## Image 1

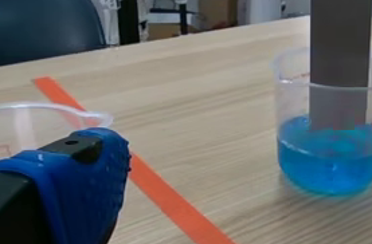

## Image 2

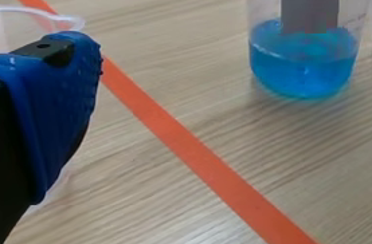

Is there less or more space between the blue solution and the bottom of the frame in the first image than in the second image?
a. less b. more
a.
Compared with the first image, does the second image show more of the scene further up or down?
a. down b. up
a.
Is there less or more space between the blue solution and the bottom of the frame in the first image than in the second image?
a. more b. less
b.
